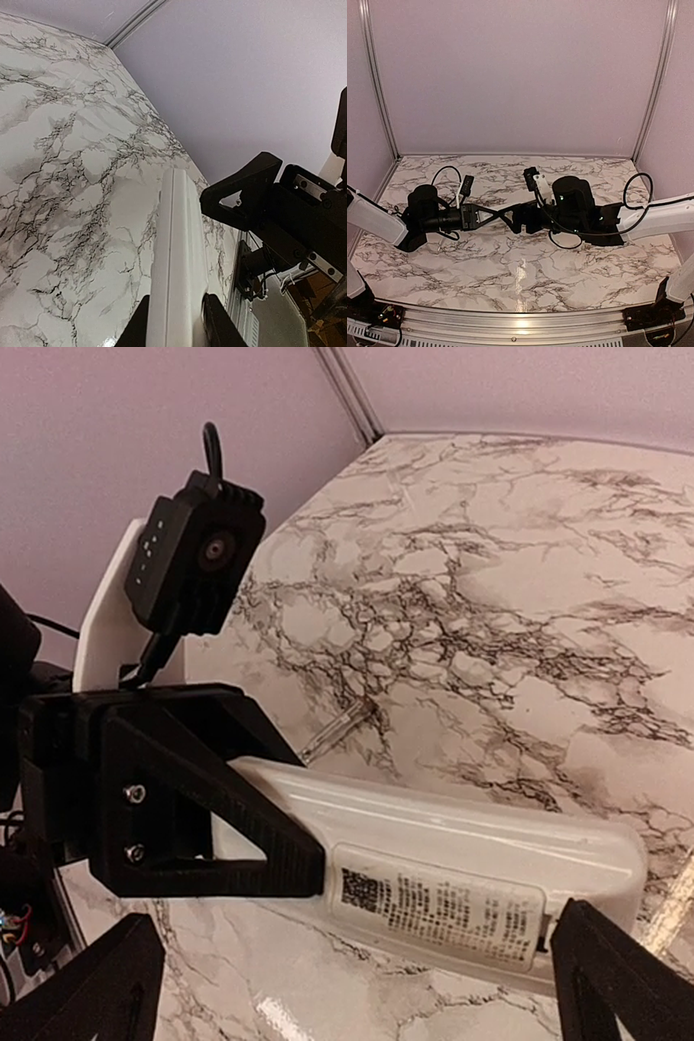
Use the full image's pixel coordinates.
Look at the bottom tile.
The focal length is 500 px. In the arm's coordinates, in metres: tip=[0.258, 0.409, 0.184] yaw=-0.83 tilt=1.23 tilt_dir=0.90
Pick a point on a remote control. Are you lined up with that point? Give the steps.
Remote control: pixel (476, 875)
Where the gripper would land if lowered straight down: (413, 964)
Gap right in the picture: about 0.023 m
Gap up in the picture: about 0.015 m
Picture right, in the arm's axes = (cos(yaw), sin(yaw)) = (cos(-0.83), sin(-0.83)) = (0.675, -0.738)
Picture up, in the arm's axes = (-sin(yaw), cos(yaw)) = (0.738, 0.675)
Move = gap right * picture right + gap up * picture up = 0.023 * (0.675, -0.738) + 0.015 * (0.738, 0.675) = (0.027, -0.007) m
New position = tip + move = (0.258, 0.409) + (0.027, -0.007) = (0.285, 0.402) m
Length of the move = sqrt(0.027^2 + (-0.007)^2) = 0.028 m
Lined up (within 0.02 m)? 0.028 >= 0.02, so no
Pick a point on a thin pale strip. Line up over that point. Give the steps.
Thin pale strip: pixel (336, 727)
Where the gripper would land if lowered straight down: (413, 964)
Gap right in the picture: about -0.093 m
Gap up in the picture: about 0.205 m
Picture right, in the arm's axes = (cos(yaw), sin(yaw)) = (cos(-0.83), sin(-0.83)) = (0.675, -0.738)
Picture up, in the arm's axes = (-sin(yaw), cos(yaw)) = (0.738, 0.675)
Move = gap right * picture right + gap up * picture up = -0.093 * (0.675, -0.738) + 0.205 * (0.738, 0.675) = (0.089, 0.207) m
New position = tip + move = (0.258, 0.409) + (0.089, 0.207) = (0.347, 0.616) m
Length of the move = sqrt(0.089^2 + 0.207^2) = 0.225 m
Lined up before moving (within 0.02 m)? 0.225 >= 0.02, so no
